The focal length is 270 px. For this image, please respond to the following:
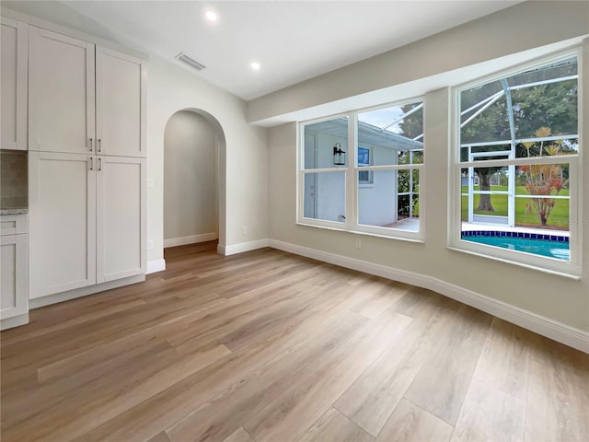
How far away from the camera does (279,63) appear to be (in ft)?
11.3

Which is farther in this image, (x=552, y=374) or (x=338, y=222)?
(x=338, y=222)

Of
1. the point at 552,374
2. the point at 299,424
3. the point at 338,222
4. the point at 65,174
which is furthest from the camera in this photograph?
the point at 338,222

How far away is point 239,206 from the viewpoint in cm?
461

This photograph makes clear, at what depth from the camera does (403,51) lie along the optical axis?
2.77m

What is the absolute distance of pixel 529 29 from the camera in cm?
205

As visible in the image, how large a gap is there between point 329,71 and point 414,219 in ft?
7.04

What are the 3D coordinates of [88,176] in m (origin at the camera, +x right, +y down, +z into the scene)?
(-2.07, -0.45, 2.74)

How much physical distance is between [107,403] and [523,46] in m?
3.63

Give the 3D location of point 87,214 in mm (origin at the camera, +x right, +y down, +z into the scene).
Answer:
(-2075, -69, 2740)

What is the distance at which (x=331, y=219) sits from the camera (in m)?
4.30

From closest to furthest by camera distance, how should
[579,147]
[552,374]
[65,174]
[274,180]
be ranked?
1. [552,374]
2. [579,147]
3. [65,174]
4. [274,180]

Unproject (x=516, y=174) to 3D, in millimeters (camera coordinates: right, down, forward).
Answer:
(1953, -408, 2396)

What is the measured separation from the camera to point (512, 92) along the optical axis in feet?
7.97

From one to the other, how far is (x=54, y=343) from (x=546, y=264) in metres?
3.81

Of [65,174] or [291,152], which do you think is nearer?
[65,174]

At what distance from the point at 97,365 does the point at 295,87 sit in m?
3.76

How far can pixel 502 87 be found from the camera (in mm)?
2490

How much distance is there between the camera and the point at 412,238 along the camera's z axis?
3.26m

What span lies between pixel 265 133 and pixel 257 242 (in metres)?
1.98

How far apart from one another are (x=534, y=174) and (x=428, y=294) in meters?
1.44

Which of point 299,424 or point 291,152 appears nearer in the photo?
point 299,424

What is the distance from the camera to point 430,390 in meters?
1.54
